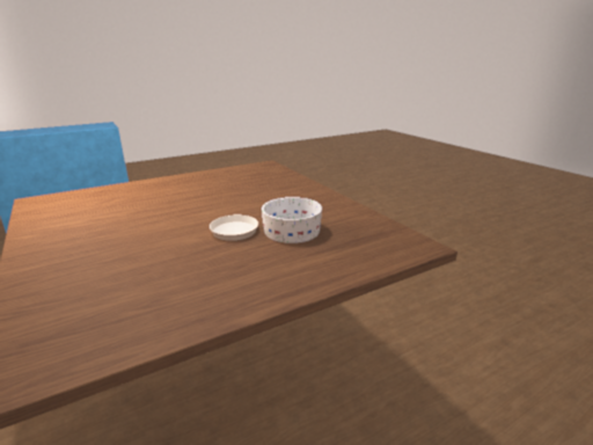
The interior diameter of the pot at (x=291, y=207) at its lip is 16.7 centimeters.
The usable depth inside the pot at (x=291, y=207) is 6.9 centimeters.
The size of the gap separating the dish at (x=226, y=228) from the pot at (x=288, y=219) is 1.7 centimeters.
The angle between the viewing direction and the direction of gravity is 66°.
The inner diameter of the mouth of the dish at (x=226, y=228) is 14.0 centimeters.
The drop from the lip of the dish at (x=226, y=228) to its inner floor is 2.0 centimeters.
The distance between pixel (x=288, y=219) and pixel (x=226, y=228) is 22.8 centimeters.
